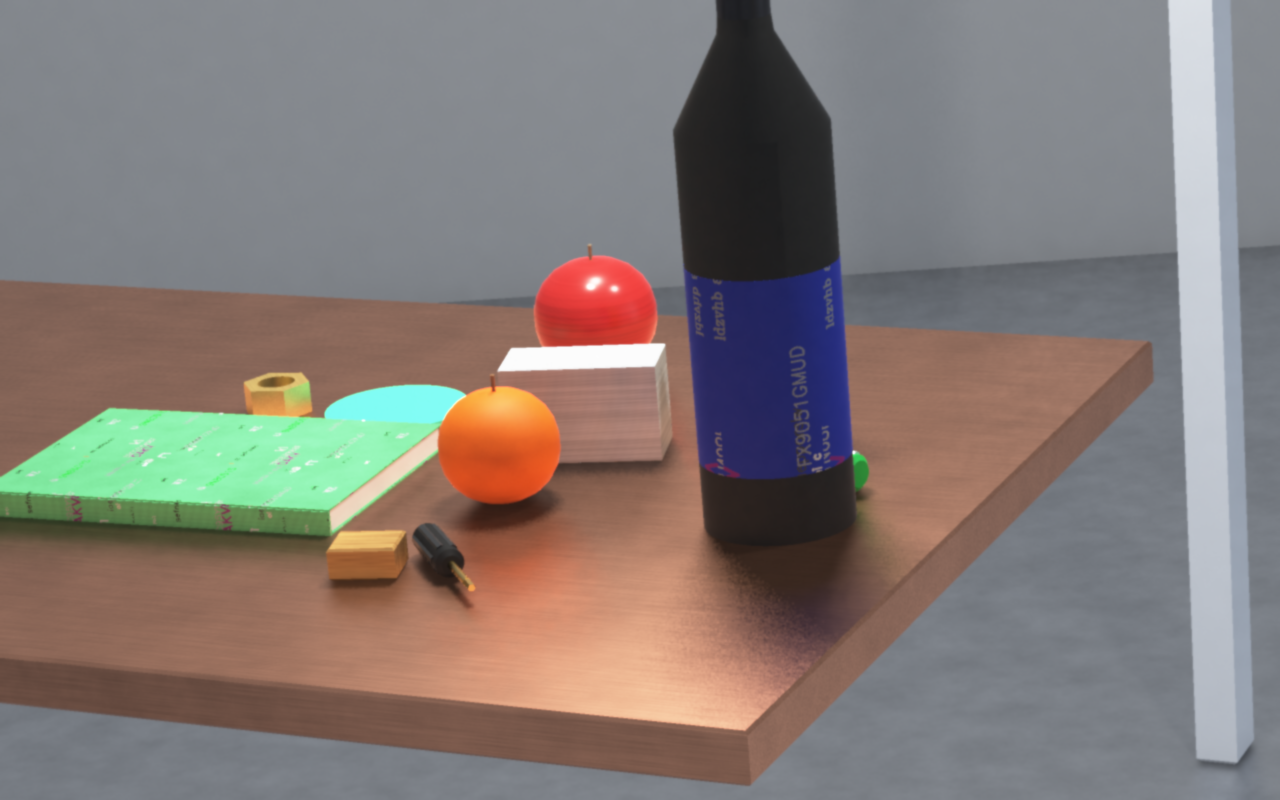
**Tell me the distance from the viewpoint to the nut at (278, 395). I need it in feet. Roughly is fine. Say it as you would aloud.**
eight feet

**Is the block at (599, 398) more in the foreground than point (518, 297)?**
yes

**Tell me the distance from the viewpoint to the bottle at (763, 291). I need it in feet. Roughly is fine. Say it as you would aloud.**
seven feet

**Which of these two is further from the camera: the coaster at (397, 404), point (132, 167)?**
point (132, 167)

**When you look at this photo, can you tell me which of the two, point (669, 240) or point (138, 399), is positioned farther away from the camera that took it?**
point (669, 240)

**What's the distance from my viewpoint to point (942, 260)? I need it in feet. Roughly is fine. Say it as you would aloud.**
seventeen feet

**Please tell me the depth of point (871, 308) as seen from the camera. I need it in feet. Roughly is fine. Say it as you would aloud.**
seventeen feet

